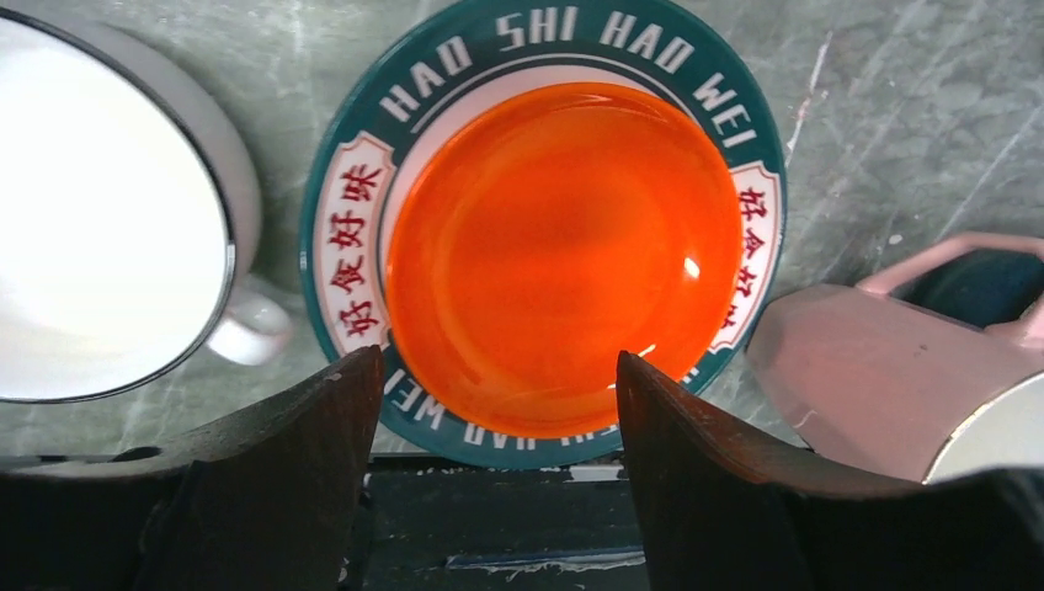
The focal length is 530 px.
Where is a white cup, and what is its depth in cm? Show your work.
Pixel: (132, 193)
Edges: (145, 47), (145, 381)
Size in pixels = 381 - 47 = 334 px
Physical size: about 9.7 cm
Distance from the camera = focal length * physical size / size in pixels = 530 * 9.7 / 334 = 15.4 cm
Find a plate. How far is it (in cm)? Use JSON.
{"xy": [490, 49], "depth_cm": 18.1}
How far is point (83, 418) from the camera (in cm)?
21.2
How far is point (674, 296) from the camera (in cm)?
24.3
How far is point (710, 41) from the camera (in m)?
0.195
